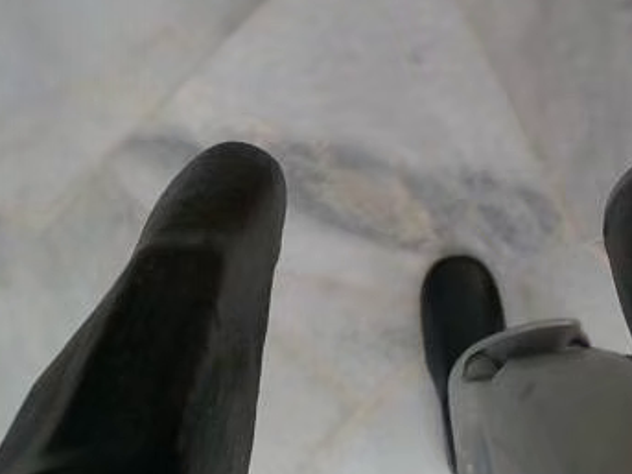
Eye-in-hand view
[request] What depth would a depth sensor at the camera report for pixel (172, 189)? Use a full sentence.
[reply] Relative to the camera, pixel (172, 189) sits at a depth of 9.5 centimetres.
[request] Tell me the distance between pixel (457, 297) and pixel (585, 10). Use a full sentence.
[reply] Between pixel (457, 297) and pixel (585, 10), the distance is 27.9 centimetres.
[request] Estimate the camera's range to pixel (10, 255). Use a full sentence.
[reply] The range from the camera to pixel (10, 255) is 72.2 centimetres.
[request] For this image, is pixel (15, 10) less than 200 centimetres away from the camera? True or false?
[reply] True
